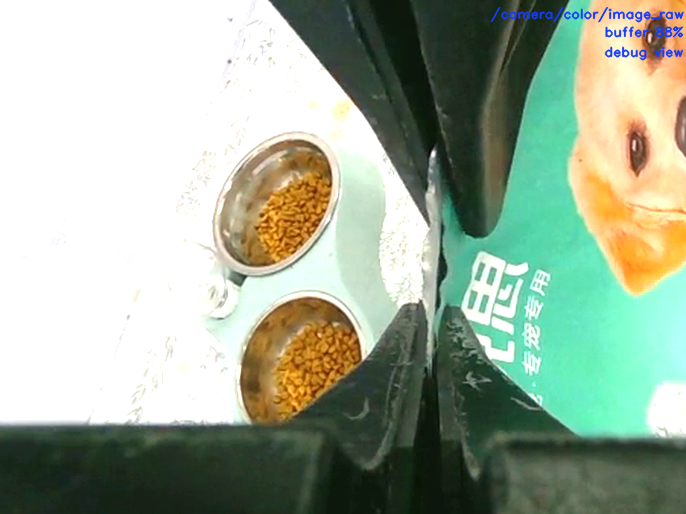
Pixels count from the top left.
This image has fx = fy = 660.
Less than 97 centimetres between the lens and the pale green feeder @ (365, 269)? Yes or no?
Yes.
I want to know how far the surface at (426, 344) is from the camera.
11.6 centimetres.
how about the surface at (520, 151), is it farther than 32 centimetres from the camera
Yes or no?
No.
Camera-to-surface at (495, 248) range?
16.1 centimetres.
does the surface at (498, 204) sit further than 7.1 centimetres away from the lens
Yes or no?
Yes.
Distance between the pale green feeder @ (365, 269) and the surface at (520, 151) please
37.7 centimetres.
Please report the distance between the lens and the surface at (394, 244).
55.6 centimetres.
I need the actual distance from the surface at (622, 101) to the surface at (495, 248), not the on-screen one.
6.4 centimetres.
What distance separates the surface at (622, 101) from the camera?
17.9 centimetres.
